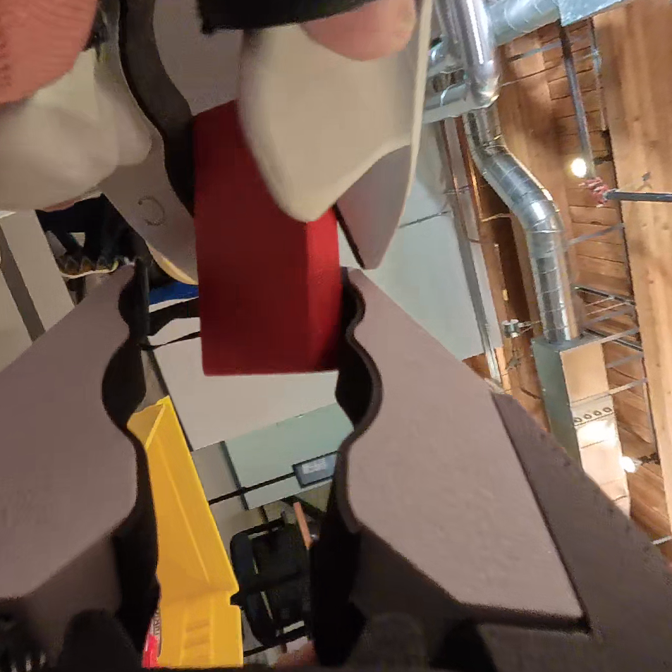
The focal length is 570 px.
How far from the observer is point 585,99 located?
399.4 cm

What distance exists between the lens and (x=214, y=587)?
1.823 ft

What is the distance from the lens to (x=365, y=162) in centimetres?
9.5

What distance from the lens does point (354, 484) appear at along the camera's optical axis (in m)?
0.078

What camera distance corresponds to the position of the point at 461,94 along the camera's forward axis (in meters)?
3.377

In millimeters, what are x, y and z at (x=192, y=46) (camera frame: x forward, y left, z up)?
(116, 32, 62)

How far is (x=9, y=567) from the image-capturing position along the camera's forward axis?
0.060m

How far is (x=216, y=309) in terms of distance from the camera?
0.400 ft

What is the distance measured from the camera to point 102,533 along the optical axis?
0.065 m

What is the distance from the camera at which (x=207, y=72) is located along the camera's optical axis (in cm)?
12.0
